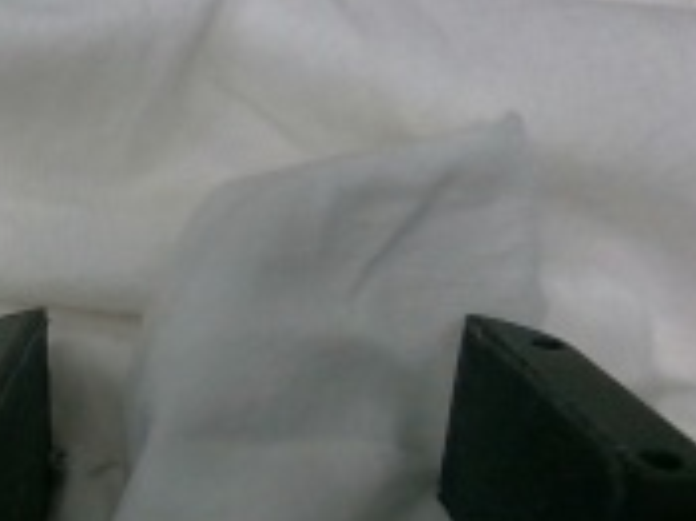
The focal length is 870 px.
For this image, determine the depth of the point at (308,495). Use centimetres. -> I'd estimate 10.0cm.
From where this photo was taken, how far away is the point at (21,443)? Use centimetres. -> The camera is 8.4cm from the point at (21,443).
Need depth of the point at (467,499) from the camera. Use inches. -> The depth is 3.9in.
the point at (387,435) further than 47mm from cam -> yes
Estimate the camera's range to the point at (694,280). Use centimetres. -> It's 13.8cm away.
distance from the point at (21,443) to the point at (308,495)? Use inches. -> Somewhere around 1.3in.
